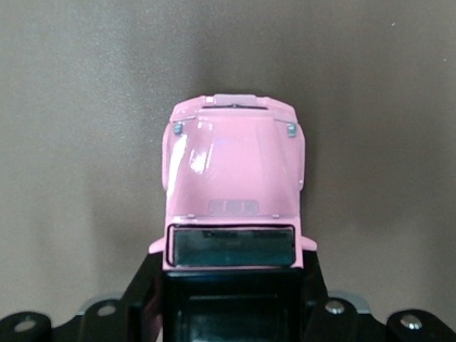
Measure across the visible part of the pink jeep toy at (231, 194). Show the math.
Real size ≈ 6.1 cm
Edge pixels: (230, 94), (233, 267)
Size in pixels = √((233 − 230)² + (267 − 94)²) = 173 px
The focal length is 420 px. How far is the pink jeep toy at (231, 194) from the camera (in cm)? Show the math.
Distance = focal length × real size ÷ size in pixels = 420 × 6.1 ÷ 173 = 14.8 cm
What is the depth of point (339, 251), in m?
0.184
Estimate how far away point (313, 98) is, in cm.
17.7
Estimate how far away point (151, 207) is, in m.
0.176
